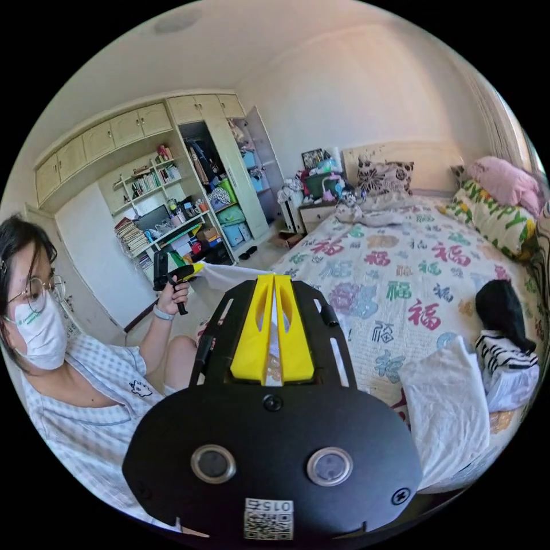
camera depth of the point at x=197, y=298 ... 77.2in.
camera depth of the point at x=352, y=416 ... 1.5in.
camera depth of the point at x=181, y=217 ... 70.8in.
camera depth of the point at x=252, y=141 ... 87.0in.
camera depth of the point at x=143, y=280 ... 79.0in.
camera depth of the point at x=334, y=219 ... 50.9in.
